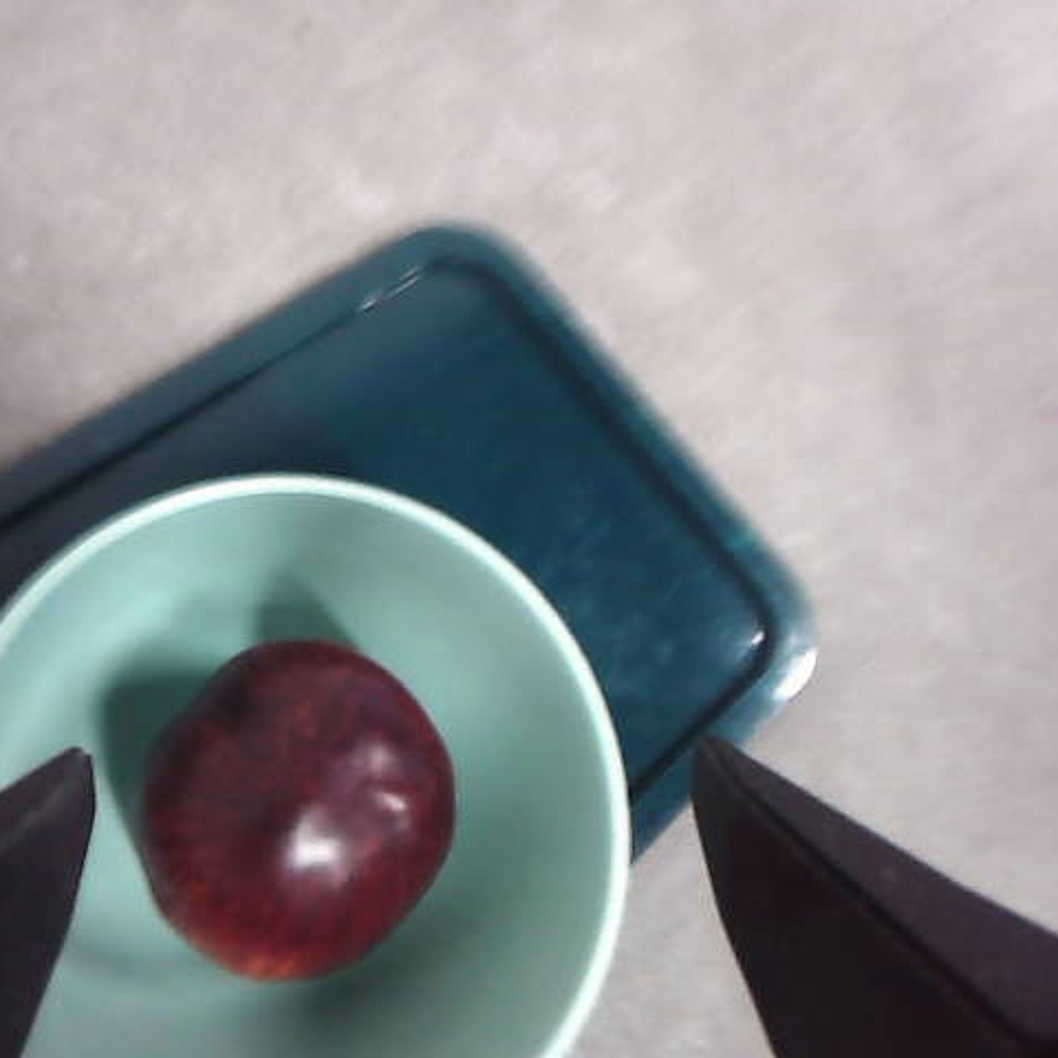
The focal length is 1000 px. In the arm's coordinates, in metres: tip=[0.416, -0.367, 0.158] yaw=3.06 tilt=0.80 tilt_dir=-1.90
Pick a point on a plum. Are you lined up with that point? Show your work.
Plum: at (298, 807)
Spot straight below the gripper: (326, 828)
Offset right in the picture: about -0.005 m
Offset up in the picture: about 0.004 m
Picture right, in the arm's axes = (cos(yaw), sin(yaw)) = (cos(3.06), sin(3.06)) = (-0.997, 0.082)
Picture up, in the arm's axes = (-sin(yaw), cos(yaw)) = (-0.082, -0.997)
Move = offset right * picture right + offset up * picture up = -0.005 * (-0.997, 0.082) + 0.004 * (-0.082, -0.997) = (0.005, -0.004) m
Goal = tip + move = (0.416, -0.367) + (0.005, -0.004) = (0.421, -0.371) m
Distance to move = sqrt(0.005^2 + (-0.004)^2) = 0.006 m
Lined up (within 0.02 m)? 0.006 < 0.02, so yes
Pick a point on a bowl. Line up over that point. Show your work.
Bowl: at (523, 660)
Spot straight below the gripper: (326, 828)
Offset right in the picture: about 0.042 m
Offset up in the picture: about 0.036 m
Picture right, in the arm's axes = (cos(yaw), sin(yaw)) = (cos(3.06), sin(3.06)) = (-0.997, 0.082)
Picture up, in the arm's axes = (-sin(yaw), cos(yaw)) = (-0.082, -0.997)
Move = offset right * picture right + offset up * picture up = 0.042 * (-0.997, 0.082) + 0.036 * (-0.082, -0.997) = (-0.045, -0.032) m
Goal = tip + move = (0.416, -0.367) + (-0.045, -0.032) = (0.371, -0.399) m
Distance to move = sqrt((-0.045)^2 + (-0.032)^2) = 0.055 m
Lined up before the move (within 0.02 m)? 0.055 >= 0.02, so no
